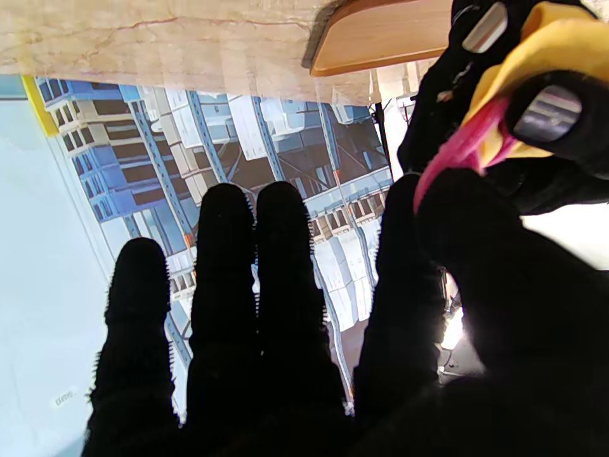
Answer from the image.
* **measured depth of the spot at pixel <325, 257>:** 768 millimeters
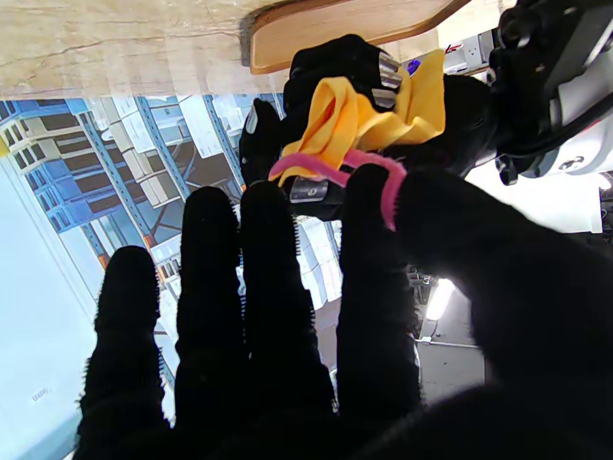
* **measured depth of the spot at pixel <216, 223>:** 114 millimeters
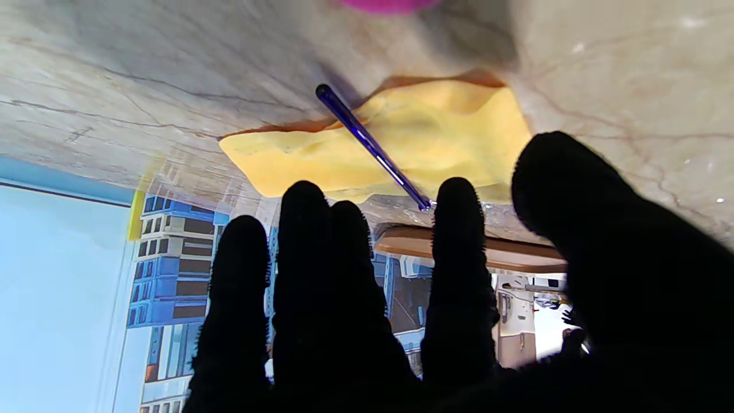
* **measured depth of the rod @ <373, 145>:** 157 millimeters
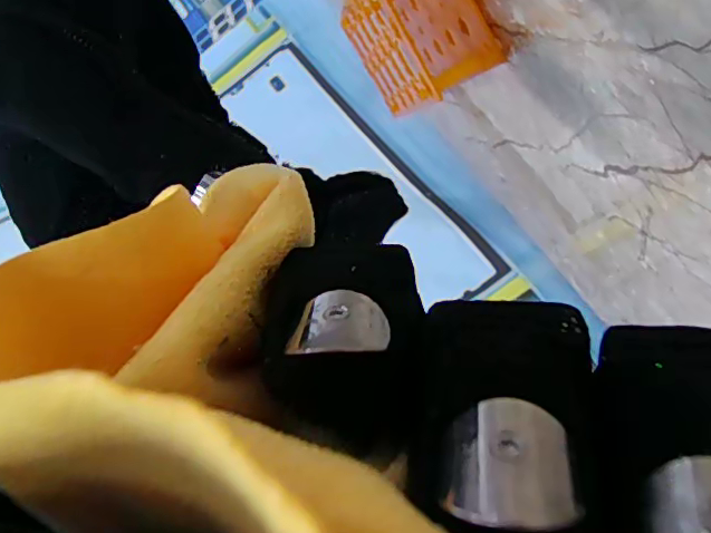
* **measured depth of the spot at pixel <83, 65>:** 146 millimeters
